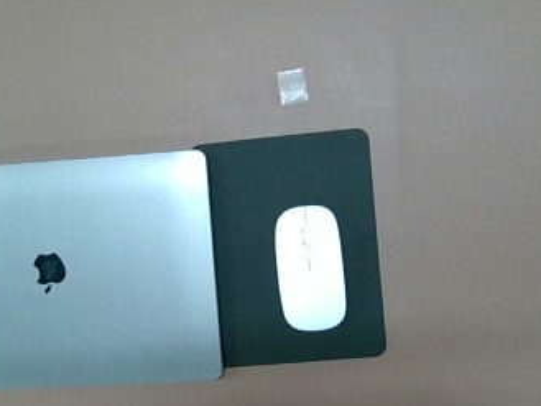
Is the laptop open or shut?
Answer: Shut
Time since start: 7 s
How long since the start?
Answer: 7 seconds
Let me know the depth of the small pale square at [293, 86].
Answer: 0.57 metres.
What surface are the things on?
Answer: They are on a plain brownish surface.
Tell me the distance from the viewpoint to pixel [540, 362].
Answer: 0.56 metres.
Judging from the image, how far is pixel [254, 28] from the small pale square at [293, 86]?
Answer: 0.06 metres.
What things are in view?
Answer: A silver laptop, a white mouse, a dark mouse pad and a small, pale, shiny square.
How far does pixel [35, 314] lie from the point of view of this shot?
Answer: 0.59 metres.
